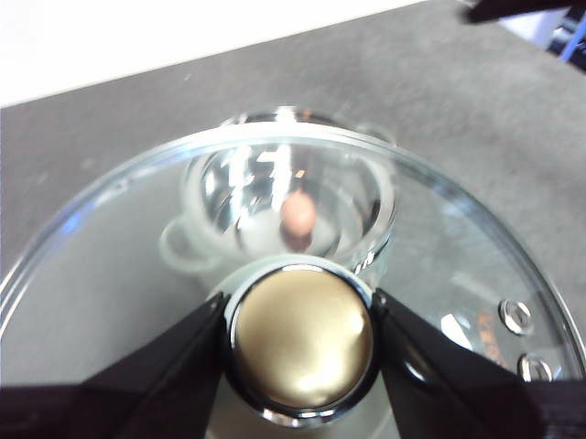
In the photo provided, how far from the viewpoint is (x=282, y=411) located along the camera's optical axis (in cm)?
9.7

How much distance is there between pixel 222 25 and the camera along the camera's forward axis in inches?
31.34

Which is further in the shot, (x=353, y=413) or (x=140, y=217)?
(x=140, y=217)

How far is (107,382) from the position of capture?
77 mm

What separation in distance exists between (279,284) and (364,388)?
0.033 m

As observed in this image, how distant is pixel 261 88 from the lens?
0.774 metres

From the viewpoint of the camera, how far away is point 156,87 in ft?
2.470

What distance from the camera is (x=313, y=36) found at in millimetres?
901

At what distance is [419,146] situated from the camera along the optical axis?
2.311 feet

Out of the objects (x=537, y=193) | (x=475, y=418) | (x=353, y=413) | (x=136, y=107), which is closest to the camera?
(x=475, y=418)

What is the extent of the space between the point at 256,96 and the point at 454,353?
0.724m

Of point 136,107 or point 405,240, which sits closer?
point 405,240

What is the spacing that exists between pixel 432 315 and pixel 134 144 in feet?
1.660

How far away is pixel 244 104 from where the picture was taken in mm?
741

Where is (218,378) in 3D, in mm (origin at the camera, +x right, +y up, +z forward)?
(-22, -43, 112)

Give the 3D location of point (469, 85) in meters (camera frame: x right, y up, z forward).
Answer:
(0.333, 0.265, 0.822)

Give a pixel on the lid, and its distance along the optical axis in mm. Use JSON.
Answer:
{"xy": [118, 274], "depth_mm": 510}

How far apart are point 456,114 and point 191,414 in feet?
2.541
